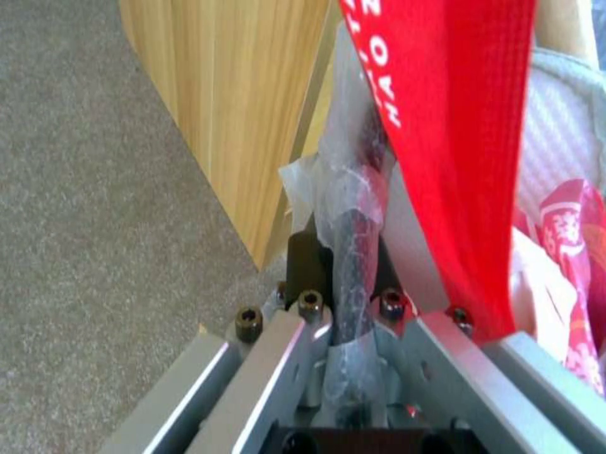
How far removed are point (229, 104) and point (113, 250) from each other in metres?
0.196

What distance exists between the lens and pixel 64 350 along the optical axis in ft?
1.016

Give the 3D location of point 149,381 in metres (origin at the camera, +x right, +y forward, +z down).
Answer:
(-0.160, 0.319, 0.119)

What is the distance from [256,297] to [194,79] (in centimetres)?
20.7

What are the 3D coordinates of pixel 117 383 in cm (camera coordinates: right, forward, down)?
(-18.9, 31.1, 11.7)

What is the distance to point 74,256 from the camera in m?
0.349

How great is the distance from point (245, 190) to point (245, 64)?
0.374 feet

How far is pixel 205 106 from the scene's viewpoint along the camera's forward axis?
0.353 m

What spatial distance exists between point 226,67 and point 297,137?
96 millimetres

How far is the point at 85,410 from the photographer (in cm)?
29.5

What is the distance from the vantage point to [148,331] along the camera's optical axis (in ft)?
1.106

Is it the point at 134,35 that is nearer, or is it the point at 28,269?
the point at 28,269

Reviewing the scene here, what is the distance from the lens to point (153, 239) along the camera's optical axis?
0.381 m

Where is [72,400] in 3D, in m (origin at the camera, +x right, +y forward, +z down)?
(-0.223, 0.295, 0.124)

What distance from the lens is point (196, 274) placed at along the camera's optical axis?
1.238ft

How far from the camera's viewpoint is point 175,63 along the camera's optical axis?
37.7 cm

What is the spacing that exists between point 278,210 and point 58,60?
16.07 inches

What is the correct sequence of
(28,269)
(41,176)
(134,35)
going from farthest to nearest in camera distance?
(134,35) > (41,176) > (28,269)

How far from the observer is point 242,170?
1.106 ft

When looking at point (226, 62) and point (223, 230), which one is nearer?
point (226, 62)

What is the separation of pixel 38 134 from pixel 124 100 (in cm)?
11.1

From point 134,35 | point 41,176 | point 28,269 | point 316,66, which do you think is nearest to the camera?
point 316,66
